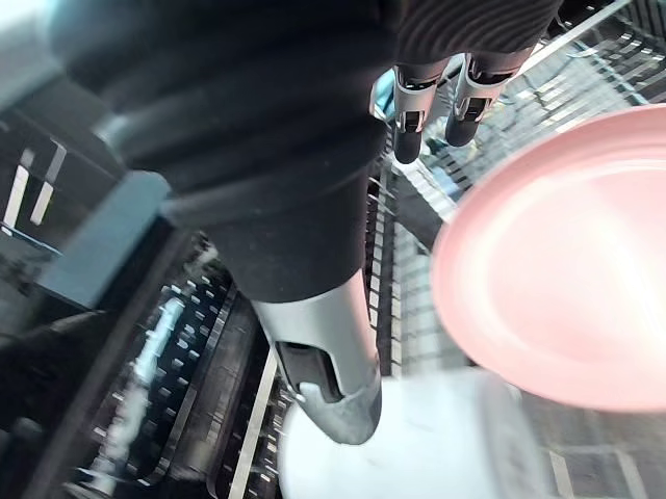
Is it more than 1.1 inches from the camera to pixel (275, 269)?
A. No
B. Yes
B
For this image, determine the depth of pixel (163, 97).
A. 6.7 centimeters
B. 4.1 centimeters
B
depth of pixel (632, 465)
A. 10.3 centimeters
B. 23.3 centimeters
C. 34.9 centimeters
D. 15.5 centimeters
D
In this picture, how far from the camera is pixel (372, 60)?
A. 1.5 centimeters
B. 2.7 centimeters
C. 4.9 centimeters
C
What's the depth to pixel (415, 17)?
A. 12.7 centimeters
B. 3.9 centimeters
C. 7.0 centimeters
C
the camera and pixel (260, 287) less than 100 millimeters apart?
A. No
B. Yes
B
